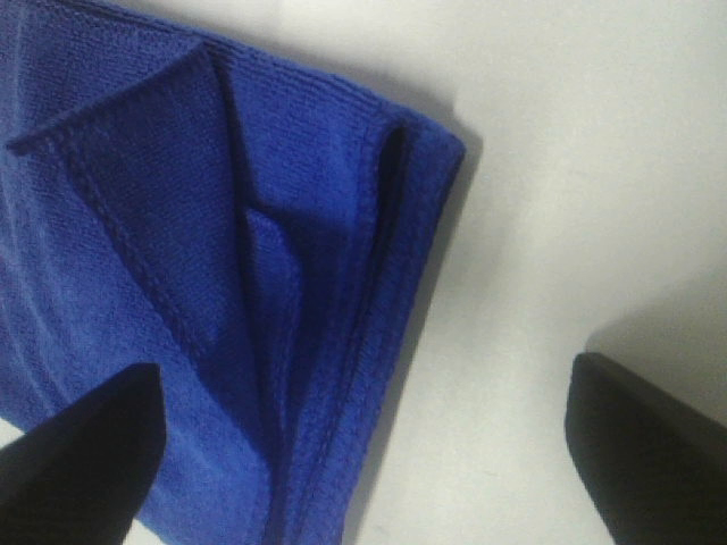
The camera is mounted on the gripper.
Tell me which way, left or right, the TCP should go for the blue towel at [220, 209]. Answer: left
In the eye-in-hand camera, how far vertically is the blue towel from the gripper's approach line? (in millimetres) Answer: up 30
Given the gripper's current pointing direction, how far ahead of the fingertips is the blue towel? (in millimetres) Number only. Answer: 40
